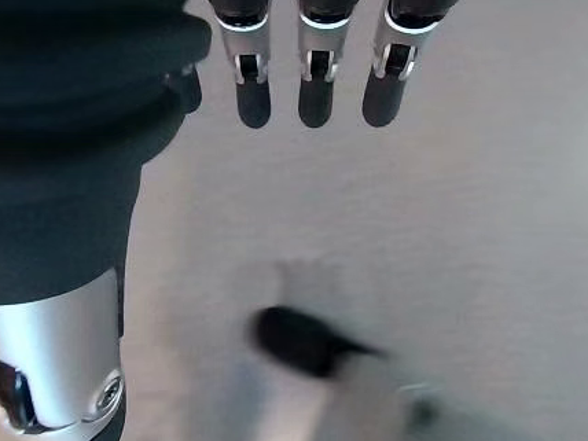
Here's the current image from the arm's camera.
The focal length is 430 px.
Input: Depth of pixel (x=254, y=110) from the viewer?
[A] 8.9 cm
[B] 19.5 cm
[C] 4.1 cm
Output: [B] 19.5 cm
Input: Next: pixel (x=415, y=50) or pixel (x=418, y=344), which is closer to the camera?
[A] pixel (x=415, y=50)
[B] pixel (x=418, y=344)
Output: [A] pixel (x=415, y=50)
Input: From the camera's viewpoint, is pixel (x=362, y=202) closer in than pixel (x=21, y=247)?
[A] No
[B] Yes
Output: [A] No
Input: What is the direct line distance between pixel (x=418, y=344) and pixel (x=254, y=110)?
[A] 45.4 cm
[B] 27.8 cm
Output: [A] 45.4 cm
